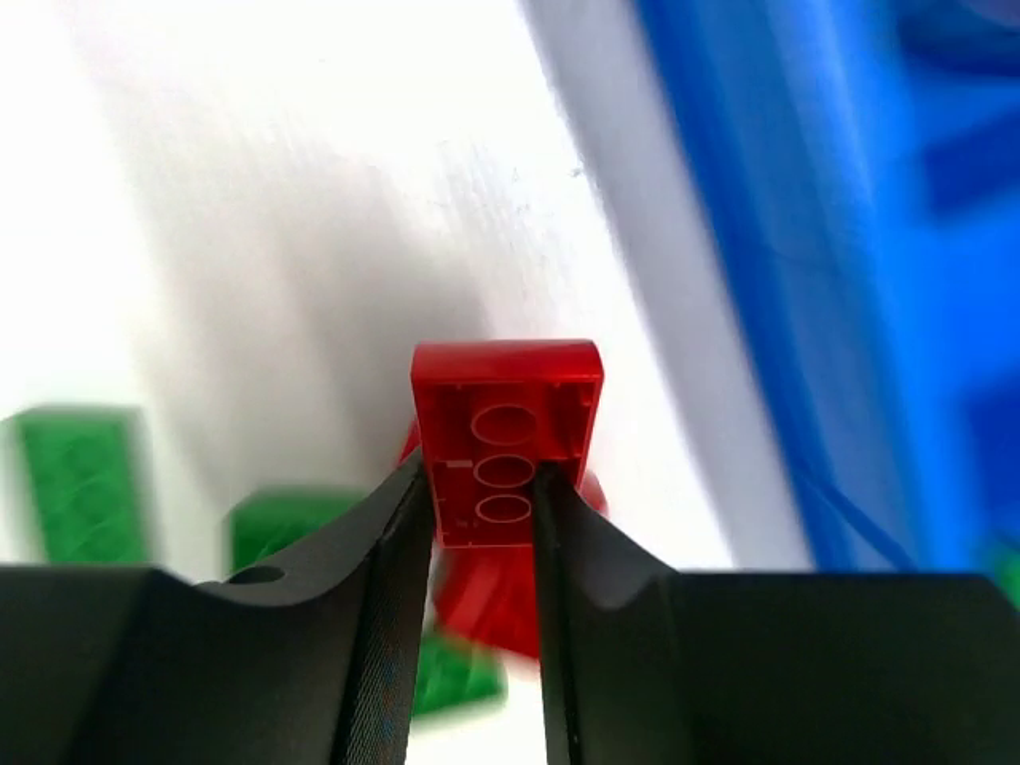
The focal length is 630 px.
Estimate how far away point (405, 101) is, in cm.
17.8
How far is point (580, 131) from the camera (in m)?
0.184
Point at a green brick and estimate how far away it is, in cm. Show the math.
Pixel: (75, 450)
Edges: (29, 489), (137, 481)
Span in the image = sqrt((137 - 29)^2 + (489 - 481)^2) = 108 px
True span: about 3.3 cm
Depth = focal length * true span / span in the image = 630 * 3.3 / 108 = 19.2 cm
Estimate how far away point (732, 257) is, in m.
0.194
